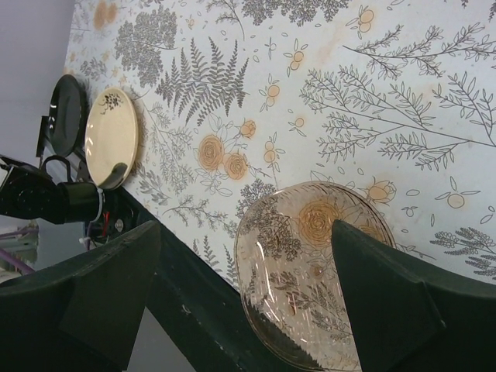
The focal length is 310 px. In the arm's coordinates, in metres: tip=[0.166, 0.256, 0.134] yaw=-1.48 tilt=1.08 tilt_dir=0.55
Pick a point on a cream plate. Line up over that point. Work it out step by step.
Cream plate: pixel (111, 139)
Where the gripper would land: (344, 218)
Error right in the image ≈ -0.363 m
Error up in the image ≈ 0.109 m
Image right, in the arm's axes = (cos(yaw), sin(yaw)) = (cos(-1.48), sin(-1.48)) = (0.091, -0.996)
Image up, in the arm's axes = (-sin(yaw), cos(yaw)) = (0.996, 0.091)
Move = error right × image right + error up × image up = -0.363 × (0.091, -0.996) + 0.109 × (0.996, 0.091) = (0.076, 0.371) m
New position = tip + move = (0.166, 0.256) + (0.076, 0.371) = (0.242, 0.627) m
Length of the move = √(0.076² + 0.371²) = 0.379 m
Lined up before the move (within 0.02 m)? 0.379 ≥ 0.02, so no
